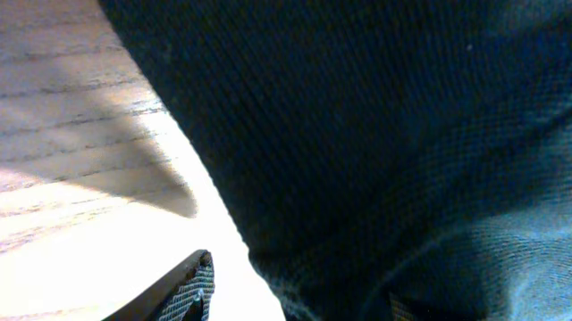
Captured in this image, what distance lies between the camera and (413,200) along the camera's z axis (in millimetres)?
75

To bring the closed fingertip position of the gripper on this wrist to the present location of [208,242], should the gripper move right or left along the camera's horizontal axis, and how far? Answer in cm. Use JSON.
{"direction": "left", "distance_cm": 3.0}

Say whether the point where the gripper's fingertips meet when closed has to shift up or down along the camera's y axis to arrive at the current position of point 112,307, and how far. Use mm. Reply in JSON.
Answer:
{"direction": "down", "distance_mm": 34}

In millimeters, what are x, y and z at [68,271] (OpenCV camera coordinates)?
(-80, 40, 105)

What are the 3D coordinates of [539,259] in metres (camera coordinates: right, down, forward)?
(0.082, 0.032, 0.094)

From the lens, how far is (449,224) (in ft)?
0.249

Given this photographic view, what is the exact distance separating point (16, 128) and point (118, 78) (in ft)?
0.085

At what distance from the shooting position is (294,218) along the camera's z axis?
73 mm

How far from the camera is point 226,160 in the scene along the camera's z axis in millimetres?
71

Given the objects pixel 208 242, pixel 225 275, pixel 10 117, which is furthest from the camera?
pixel 225 275

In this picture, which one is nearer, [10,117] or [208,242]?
[10,117]

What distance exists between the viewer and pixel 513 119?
75 millimetres

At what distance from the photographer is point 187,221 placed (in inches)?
3.98

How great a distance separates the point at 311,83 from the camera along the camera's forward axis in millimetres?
64

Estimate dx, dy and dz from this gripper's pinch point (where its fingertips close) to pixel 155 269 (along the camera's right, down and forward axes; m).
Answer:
(-0.054, 0.011, 0.023)

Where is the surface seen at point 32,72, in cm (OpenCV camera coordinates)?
(-4.9, -1.7, 5.5)

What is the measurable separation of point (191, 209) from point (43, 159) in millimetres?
42

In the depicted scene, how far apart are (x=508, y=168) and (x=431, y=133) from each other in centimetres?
2.3

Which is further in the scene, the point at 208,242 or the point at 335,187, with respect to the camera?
the point at 208,242

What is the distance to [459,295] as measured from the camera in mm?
83

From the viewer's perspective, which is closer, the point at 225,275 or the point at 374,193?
the point at 374,193

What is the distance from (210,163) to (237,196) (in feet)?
0.036

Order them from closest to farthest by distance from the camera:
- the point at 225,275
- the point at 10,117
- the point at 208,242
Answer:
the point at 10,117, the point at 208,242, the point at 225,275

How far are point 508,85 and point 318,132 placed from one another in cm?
5.0

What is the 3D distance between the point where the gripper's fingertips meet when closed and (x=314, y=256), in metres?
0.024

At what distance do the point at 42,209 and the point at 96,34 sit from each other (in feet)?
0.187

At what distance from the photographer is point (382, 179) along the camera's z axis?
75 millimetres
